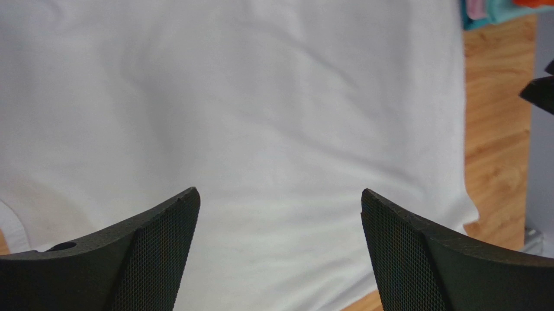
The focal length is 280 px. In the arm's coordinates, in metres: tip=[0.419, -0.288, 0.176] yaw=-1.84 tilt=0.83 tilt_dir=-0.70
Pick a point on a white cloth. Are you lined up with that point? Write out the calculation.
White cloth: pixel (279, 103)
Where the gripper would land if lowered straight down: (218, 157)
Gap right in the image: about 0.067 m
Gap up in the image: about 0.057 m
Image right, in the arm's axes = (cos(yaw), sin(yaw)) = (cos(-1.84), sin(-1.84)) = (-0.266, -0.964)
Image up, in the arm's axes = (-sin(yaw), cos(yaw)) = (0.964, -0.266)
Move = gap right * image right + gap up * image up = 0.067 * (-0.266, -0.964) + 0.057 * (0.964, -0.266) = (0.037, -0.080) m
Goal = tip + move = (0.419, -0.288) + (0.037, -0.080) = (0.456, -0.368) m
Distance to move = sqrt(0.037^2 + (-0.080)^2) = 0.088 m
Lined up (within 0.02 m)? 0.088 >= 0.02, so no
